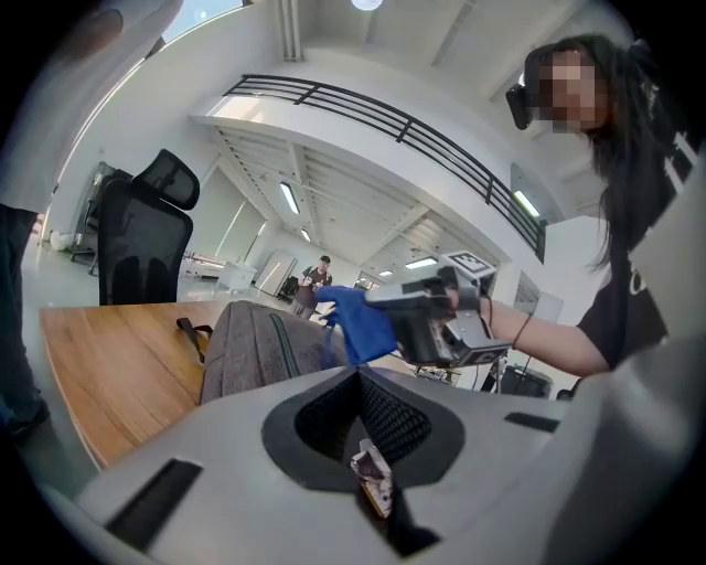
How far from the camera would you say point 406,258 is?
~418.4 centimeters
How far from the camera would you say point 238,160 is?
~274.3 centimeters
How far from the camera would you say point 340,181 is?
~249.5 centimeters
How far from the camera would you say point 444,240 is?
~278.6 centimeters
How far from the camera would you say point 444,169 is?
~189.5 centimeters
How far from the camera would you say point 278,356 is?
~18.1 centimeters
